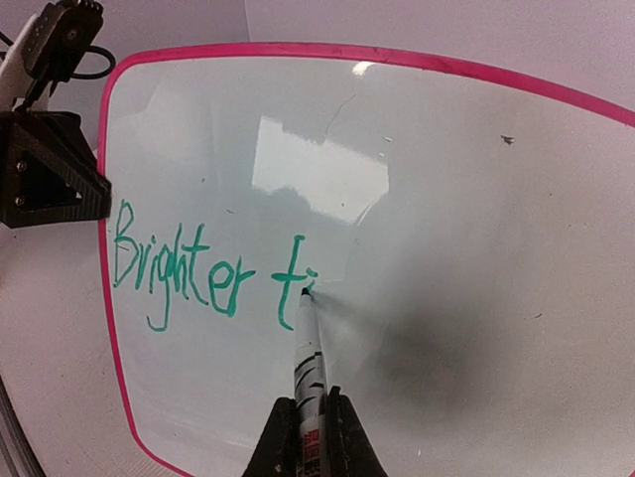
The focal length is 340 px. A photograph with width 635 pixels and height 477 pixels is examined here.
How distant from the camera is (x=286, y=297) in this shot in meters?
0.141

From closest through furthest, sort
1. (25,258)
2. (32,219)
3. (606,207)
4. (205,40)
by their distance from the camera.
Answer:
1. (606,207)
2. (32,219)
3. (25,258)
4. (205,40)

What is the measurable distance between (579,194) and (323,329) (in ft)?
0.376

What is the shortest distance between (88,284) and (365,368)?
36.2 centimetres

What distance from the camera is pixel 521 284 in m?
0.111

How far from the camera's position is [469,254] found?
115mm

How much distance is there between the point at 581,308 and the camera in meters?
0.105

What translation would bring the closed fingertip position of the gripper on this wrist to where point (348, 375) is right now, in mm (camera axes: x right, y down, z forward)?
(15, 8, 48)

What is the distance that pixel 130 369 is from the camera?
18.8cm

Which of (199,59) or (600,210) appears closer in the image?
(600,210)

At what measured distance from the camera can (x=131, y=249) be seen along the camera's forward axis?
0.161 metres

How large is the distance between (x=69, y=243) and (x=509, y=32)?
70.1cm

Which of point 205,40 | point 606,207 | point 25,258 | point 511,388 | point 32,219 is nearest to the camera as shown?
point 606,207

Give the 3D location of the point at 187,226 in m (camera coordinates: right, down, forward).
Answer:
(-0.055, -0.007, 0.147)

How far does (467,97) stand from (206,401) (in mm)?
194

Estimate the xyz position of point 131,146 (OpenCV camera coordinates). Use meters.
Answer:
(-0.086, -0.045, 0.145)

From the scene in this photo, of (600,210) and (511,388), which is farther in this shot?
(511,388)

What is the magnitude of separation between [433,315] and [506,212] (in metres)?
0.048

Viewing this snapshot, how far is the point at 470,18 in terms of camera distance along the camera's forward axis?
406 mm

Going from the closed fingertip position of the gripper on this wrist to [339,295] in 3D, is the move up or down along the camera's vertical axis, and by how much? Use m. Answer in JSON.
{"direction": "up", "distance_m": 0.029}

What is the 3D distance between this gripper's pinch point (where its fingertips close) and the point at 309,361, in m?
0.016

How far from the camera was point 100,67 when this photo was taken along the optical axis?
1.642 ft

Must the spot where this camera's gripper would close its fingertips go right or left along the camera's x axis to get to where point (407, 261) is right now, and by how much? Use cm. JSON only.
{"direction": "right", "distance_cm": 3.3}

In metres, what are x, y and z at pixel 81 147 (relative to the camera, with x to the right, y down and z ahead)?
(-0.130, -0.053, 0.161)

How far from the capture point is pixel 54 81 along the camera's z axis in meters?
0.162

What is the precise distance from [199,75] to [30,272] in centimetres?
43.6

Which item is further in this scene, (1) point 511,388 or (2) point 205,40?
(2) point 205,40
